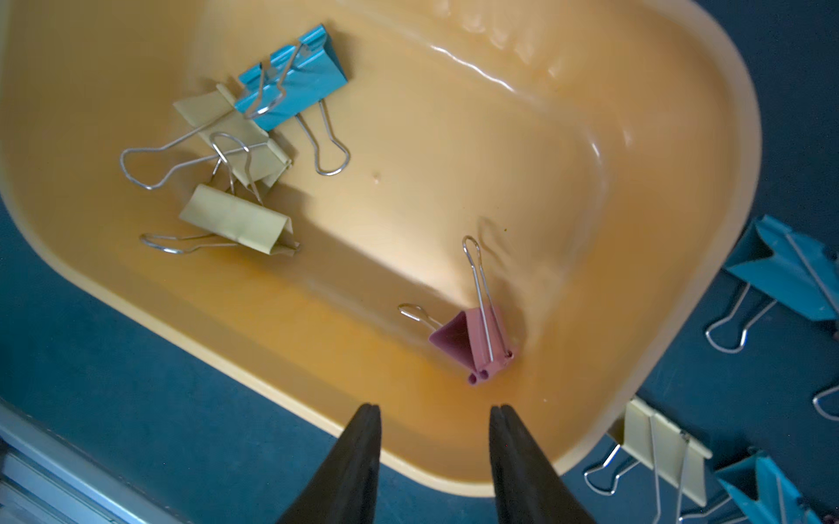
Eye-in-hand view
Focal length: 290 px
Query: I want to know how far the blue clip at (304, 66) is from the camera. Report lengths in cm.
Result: Roughly 13.9 cm from the viewpoint.
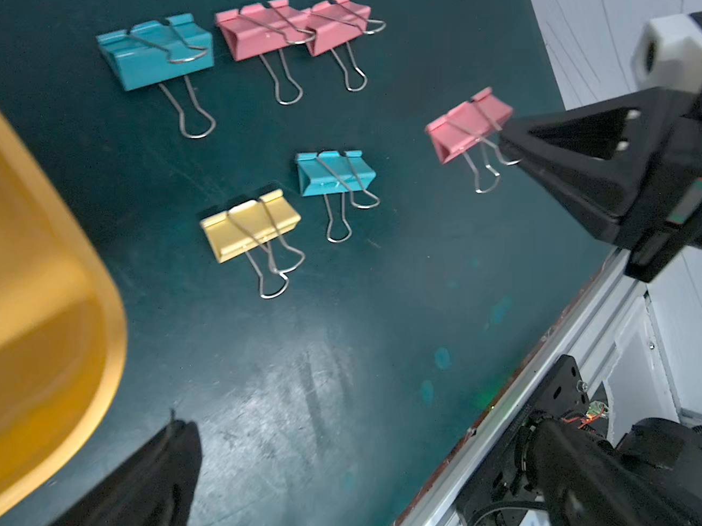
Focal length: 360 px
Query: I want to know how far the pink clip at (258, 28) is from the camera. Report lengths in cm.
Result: Roughly 21.6 cm from the viewpoint.
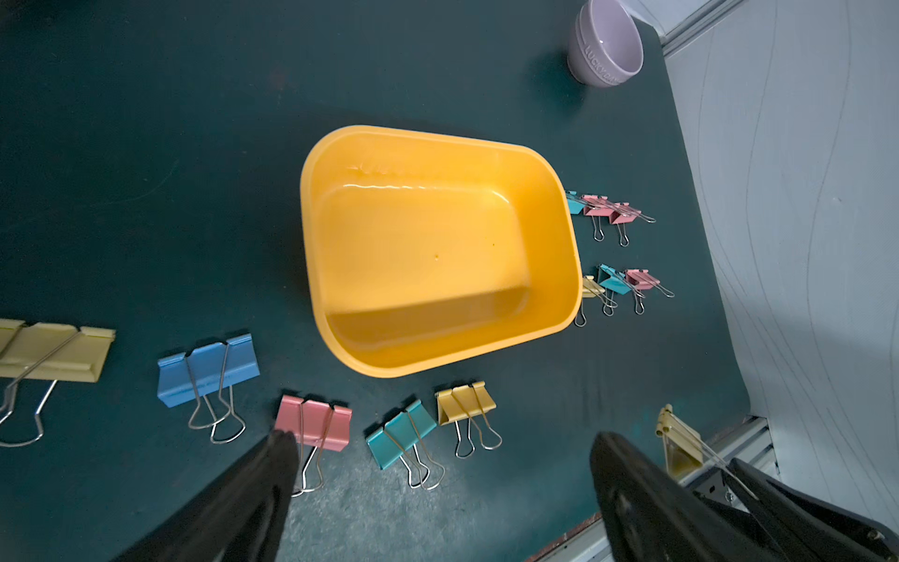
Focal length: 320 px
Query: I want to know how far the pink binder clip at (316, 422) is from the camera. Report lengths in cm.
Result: Roughly 22.5 cm from the viewpoint.
